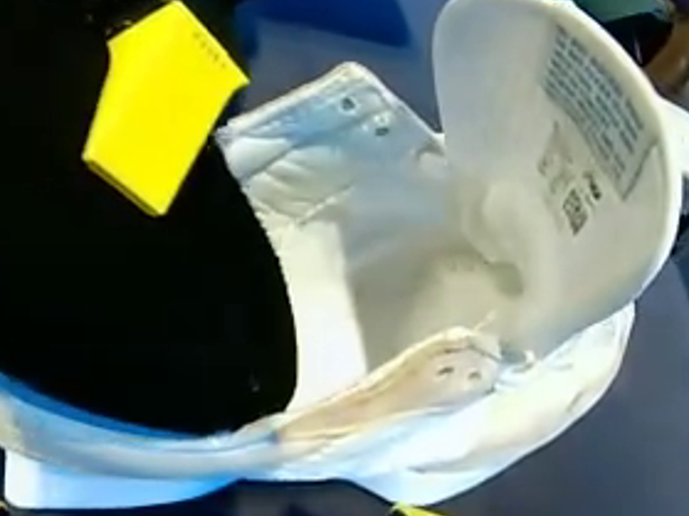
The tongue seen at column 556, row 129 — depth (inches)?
4.4 inches or so.
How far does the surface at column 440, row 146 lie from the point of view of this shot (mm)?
About 155 millimeters.
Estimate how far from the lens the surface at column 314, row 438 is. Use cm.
Maybe 11.1 centimeters.
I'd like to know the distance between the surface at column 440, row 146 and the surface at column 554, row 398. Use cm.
approx 10.5 centimeters
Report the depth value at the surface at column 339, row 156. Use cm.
Somewhere near 15.4 centimeters.
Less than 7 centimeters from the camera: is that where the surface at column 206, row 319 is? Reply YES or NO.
NO.
